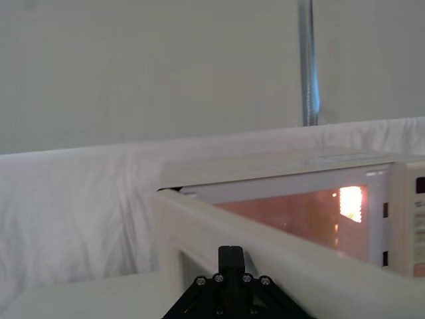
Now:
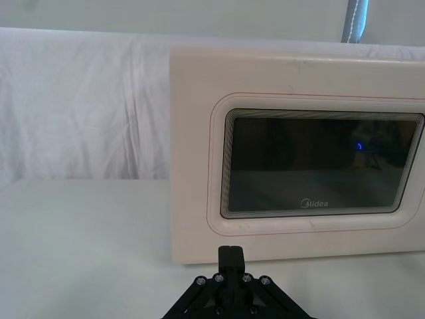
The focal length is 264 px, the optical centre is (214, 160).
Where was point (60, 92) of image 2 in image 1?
[61, 202]
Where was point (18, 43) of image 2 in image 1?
[25, 165]
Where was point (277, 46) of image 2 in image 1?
[246, 138]
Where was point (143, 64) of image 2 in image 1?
[134, 169]
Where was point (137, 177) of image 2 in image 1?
[135, 269]
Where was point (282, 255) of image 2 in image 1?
out of view
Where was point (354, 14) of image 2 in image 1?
[308, 96]
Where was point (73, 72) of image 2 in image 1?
[73, 183]
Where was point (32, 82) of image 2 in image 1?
[36, 196]
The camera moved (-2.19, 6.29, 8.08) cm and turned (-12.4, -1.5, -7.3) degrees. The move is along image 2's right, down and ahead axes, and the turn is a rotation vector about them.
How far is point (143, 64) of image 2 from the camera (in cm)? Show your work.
Match in image 1: (134, 169)
Lens distortion: small
Without the rotation = (134, 169) rotated by (12.4, 1.5, 7.3) degrees = (143, 102)
Disparity in y = 102 - 64 = 38 px
Pixels from centre = 102 - 160 = -58 px
Depth = (focal length * move down - pixels from centre * move ahead) / disparity = (264 * 6.29 - (-58) * 8.08) / 38 = (1660.56 - (-468.64)) / 38 = 2129.2 / 38 = 56.0 cm
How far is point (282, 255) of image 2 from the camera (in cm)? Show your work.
Match in image 1: out of view, so can't triangulate
Depth by eye: about 32.2 cm
